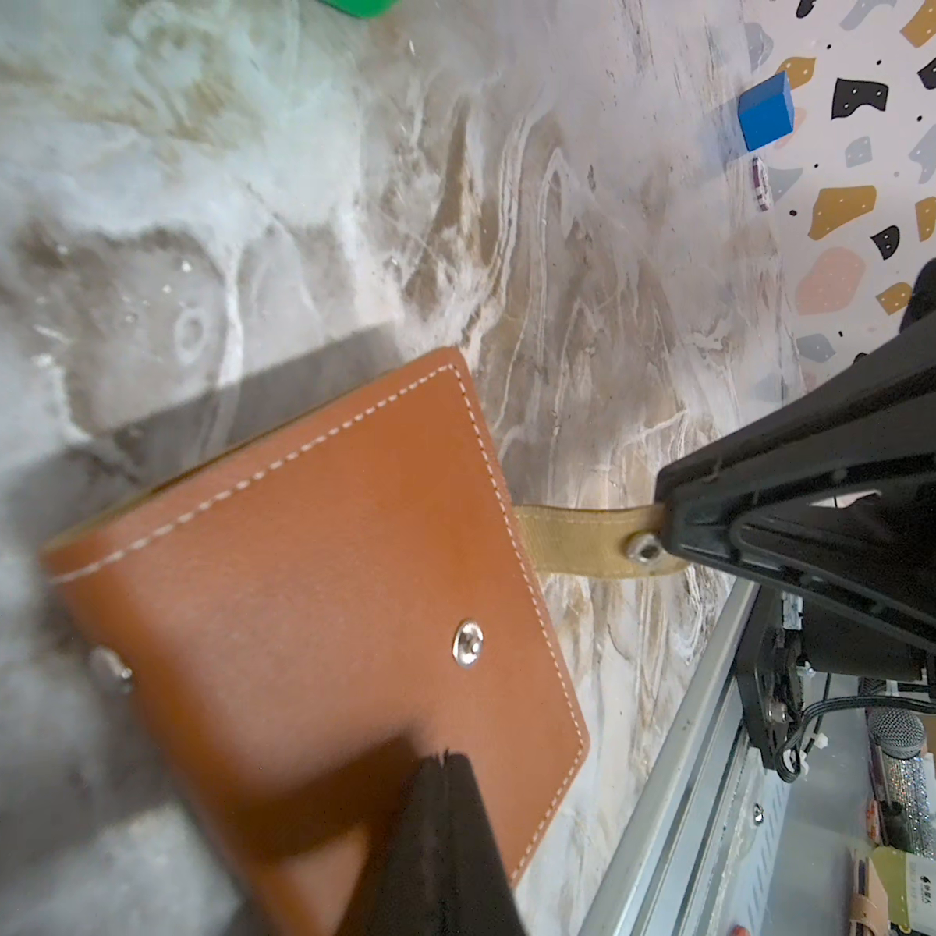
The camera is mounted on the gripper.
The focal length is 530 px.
Question: From fingertips to the leather cover at (281, 586), what's the distance (inches)? Number only.
Answer: 1.9

